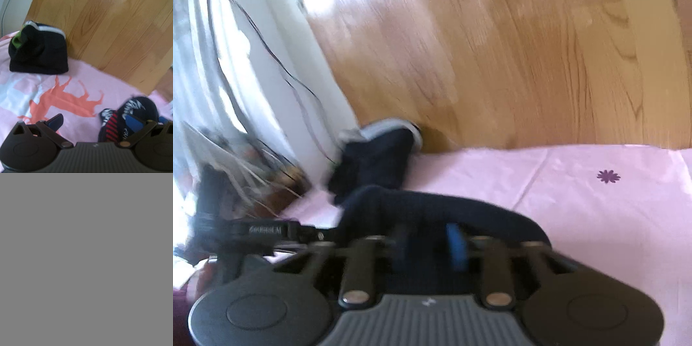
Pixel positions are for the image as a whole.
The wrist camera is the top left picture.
**distance camera pixel column 118, row 8
In meters, please. Answer in JSON.**
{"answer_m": 0.280}

**How far from the camera would you say the patterned sock at column 112, row 126 is (meters)? Answer in JSON.**
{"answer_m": 0.174}

**Work out how far pixel column 123, row 52 is from the camera's viewpoint. In meters, please. Answer in JSON.**
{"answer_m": 0.407}

**Which of these is closer to the viewer: pixel column 104, row 72 or the pink sheet at column 79, row 82? Answer in JSON.**
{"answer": "pink sheet at column 79, row 82"}

**How far is it from the pink sheet at column 79, row 82 over to the patterned sock at column 112, row 126 (meters)? Answer in JSON.**
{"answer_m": 0.184}

